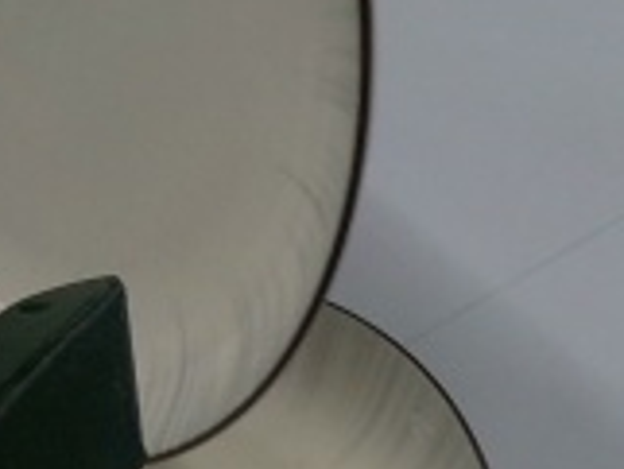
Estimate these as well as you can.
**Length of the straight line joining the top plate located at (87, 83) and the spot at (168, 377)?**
6.5 cm

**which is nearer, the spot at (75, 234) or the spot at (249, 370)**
the spot at (249, 370)

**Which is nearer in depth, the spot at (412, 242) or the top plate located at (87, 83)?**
the top plate located at (87, 83)

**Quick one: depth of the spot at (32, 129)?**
20.2 cm

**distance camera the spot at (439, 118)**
35.6 cm

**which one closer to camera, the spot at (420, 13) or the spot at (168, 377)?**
the spot at (168, 377)

